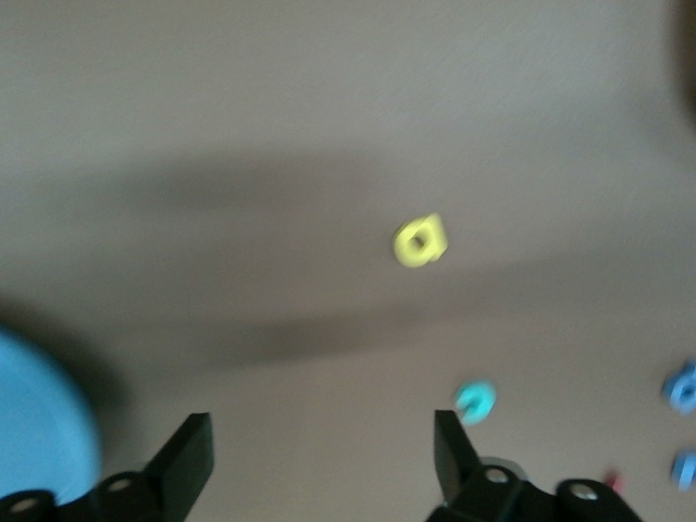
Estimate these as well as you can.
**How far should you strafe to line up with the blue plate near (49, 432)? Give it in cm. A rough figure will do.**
left by 19

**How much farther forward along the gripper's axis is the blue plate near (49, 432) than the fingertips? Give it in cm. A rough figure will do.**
11

